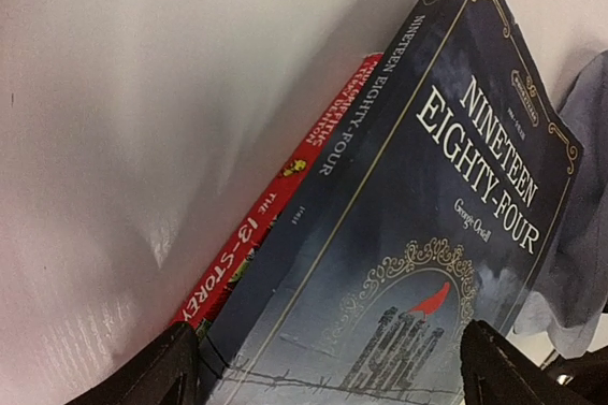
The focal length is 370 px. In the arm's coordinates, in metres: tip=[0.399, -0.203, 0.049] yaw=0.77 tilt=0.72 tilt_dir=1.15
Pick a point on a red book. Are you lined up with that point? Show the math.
Red book: at (204, 302)
Where the gripper would land, going straight down: (311, 321)
Offset right in the picture ≈ -0.026 m
Offset up in the picture ≈ 0.004 m
Picture right, in the arm's axes = (cos(yaw), sin(yaw)) = (cos(0.77), sin(0.77)) = (0.718, 0.696)
Picture up, in the arm's axes = (-sin(yaw), cos(yaw)) = (-0.696, 0.718)
Move = offset right × picture right + offset up × picture up = -0.026 × (0.718, 0.696) + 0.004 × (-0.696, 0.718) = (-0.021, -0.015) m
New position = tip + move = (0.399, -0.203) + (-0.021, -0.015) = (0.378, -0.218) m
Length of the move = √((-0.021)² + (-0.015)²) = 0.026 m
Lined up (within 0.02 m)? 0.026 ≥ 0.02, so no
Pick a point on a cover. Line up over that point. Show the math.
Cover: at (416, 234)
Where the gripper would land, going straight down: (311, 321)
Offset right in the picture ≈ 0.044 m
Offset up in the picture ≈ 0.017 m
Picture right, in the arm's axes = (cos(yaw), sin(yaw)) = (cos(0.77), sin(0.77)) = (0.718, 0.696)
Picture up, in the arm's axes = (-sin(yaw), cos(yaw)) = (-0.696, 0.718)
Move = offset right × picture right + offset up × picture up = 0.044 × (0.718, 0.696) + 0.017 × (-0.696, 0.718) = (0.020, 0.043) m
New position = tip + move = (0.399, -0.203) + (0.020, 0.043) = (0.419, -0.160) m
Length of the move = √(0.020² + 0.043²) = 0.047 m
Lined up to begin with (within 0.02 m)? 0.047 ≥ 0.02, so no
